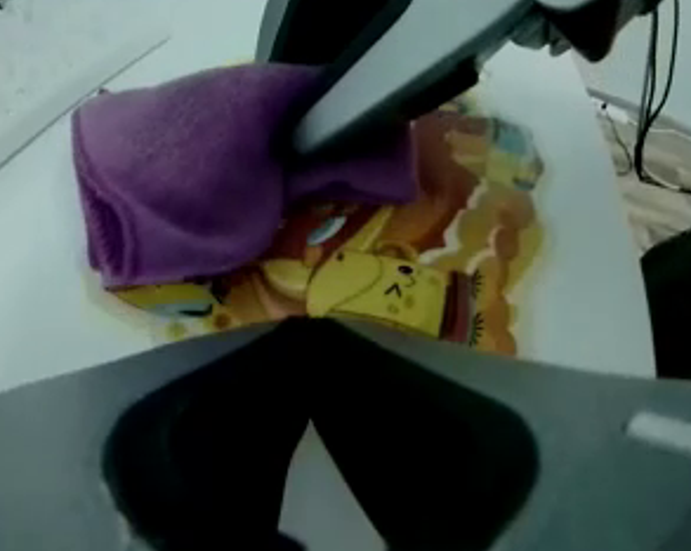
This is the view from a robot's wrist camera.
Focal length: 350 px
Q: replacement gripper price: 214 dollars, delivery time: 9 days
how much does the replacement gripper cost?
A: the replacement gripper costs 214 dollars.
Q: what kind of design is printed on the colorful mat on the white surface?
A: cartoon characters
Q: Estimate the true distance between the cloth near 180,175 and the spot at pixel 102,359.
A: It's about 0.071 meters.
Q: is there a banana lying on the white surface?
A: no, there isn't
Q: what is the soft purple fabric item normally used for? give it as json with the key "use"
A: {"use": "wiping or drying things"}
